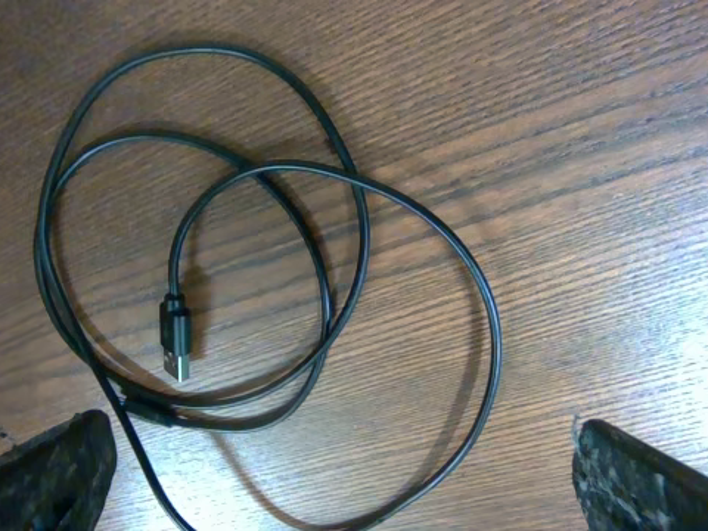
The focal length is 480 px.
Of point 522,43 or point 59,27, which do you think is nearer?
point 522,43

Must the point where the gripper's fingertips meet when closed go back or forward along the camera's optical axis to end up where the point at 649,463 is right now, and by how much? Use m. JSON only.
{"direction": "back", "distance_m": 0.021}

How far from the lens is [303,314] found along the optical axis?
0.584 feet

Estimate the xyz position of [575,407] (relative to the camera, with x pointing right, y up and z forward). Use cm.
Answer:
(7.8, -5.0, 16.9)

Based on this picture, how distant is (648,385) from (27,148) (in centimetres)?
24.1

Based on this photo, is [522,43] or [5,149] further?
[5,149]

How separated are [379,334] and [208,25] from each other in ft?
0.40

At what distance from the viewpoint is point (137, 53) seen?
0.534 ft

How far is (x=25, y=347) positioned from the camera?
0.672 feet

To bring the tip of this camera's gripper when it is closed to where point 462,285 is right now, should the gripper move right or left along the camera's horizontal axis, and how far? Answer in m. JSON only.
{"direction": "right", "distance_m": 0.038}

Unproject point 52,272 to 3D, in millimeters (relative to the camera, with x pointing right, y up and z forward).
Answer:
(-121, -3, 190)

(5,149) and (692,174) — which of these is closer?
(692,174)

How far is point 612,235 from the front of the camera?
152 millimetres

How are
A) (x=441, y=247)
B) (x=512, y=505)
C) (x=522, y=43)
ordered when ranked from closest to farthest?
(x=522, y=43)
(x=441, y=247)
(x=512, y=505)

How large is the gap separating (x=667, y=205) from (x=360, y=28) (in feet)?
0.36

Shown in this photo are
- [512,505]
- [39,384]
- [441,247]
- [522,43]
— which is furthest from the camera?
[39,384]

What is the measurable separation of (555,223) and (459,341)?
0.05m

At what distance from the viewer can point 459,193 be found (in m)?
0.16

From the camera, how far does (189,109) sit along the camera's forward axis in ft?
0.54

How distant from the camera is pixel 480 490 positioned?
0.18 m

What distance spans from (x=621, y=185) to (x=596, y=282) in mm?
32

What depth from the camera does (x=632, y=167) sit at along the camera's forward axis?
0.479 ft

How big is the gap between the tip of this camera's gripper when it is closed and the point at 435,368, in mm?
85

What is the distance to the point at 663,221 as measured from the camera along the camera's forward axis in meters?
0.15

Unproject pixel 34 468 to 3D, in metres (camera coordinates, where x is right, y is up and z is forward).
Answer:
(-0.048, -0.031, 0.071)

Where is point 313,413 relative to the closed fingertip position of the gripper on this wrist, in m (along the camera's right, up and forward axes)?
(-0.015, -0.024, 0.094)

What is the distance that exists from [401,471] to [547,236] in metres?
0.11
